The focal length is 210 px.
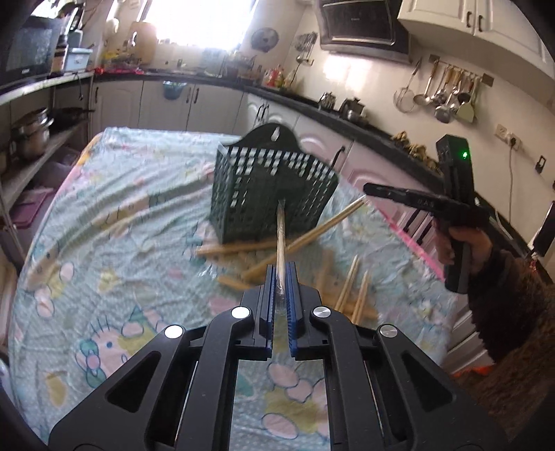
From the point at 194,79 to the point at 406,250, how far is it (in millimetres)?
1663

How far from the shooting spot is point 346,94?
4.394ft

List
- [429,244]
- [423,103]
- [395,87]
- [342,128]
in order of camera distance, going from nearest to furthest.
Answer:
1. [429,244]
2. [342,128]
3. [423,103]
4. [395,87]

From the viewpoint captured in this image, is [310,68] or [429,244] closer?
[429,244]

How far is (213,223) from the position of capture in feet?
1.007

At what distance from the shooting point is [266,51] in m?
1.731

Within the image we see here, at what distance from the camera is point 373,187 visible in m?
0.251

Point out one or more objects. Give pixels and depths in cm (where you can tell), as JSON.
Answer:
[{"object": "single chopstick", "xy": [312, 231]}, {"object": "range hood", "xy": [360, 28]}, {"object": "cartoon-print tablecloth", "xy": [121, 208], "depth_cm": 26.4}]

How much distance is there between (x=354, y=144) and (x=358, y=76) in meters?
0.942

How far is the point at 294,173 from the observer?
1.012ft

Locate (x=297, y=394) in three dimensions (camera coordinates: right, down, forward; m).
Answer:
(0.020, 0.164, 0.152)

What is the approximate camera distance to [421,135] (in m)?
0.935

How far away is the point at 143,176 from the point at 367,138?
2.256 ft

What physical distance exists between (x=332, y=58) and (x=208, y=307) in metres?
1.948

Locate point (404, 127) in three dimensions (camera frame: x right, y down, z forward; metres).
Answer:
(0.754, -0.554, 1.018)

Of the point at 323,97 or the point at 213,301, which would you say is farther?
the point at 323,97

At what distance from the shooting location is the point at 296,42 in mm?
1681

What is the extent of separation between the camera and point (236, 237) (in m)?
0.292
